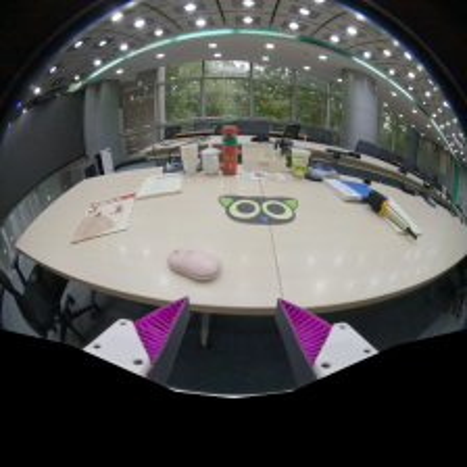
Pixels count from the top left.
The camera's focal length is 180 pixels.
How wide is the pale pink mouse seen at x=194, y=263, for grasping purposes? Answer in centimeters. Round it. 5
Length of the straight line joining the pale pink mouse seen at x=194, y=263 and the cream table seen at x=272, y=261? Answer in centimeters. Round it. 15
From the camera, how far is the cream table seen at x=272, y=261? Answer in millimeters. 350
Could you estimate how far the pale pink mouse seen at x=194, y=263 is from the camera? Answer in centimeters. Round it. 31
